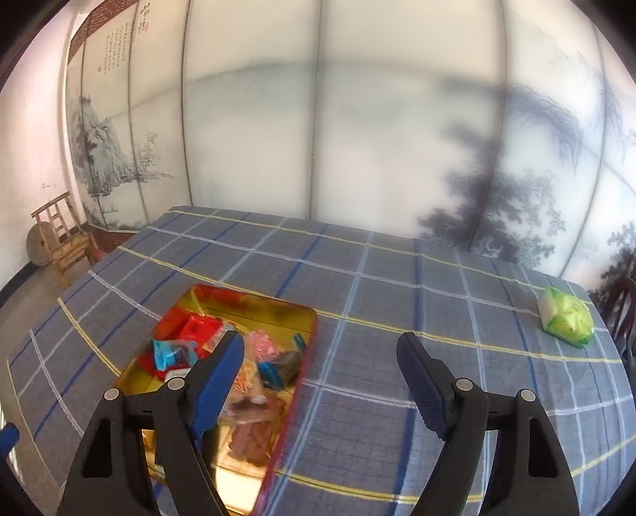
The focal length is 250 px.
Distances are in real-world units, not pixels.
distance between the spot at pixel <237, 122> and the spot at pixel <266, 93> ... 14 centimetres
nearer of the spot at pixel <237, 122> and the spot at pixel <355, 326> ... The spot at pixel <355, 326>
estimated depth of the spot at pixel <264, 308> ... 30 centimetres
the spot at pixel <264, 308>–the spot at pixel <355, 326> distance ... 13 centimetres
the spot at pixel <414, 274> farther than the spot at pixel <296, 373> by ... 19 centimetres
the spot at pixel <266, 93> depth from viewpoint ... 56 centimetres
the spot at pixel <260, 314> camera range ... 31 centimetres
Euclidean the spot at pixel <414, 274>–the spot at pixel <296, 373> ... 29 centimetres
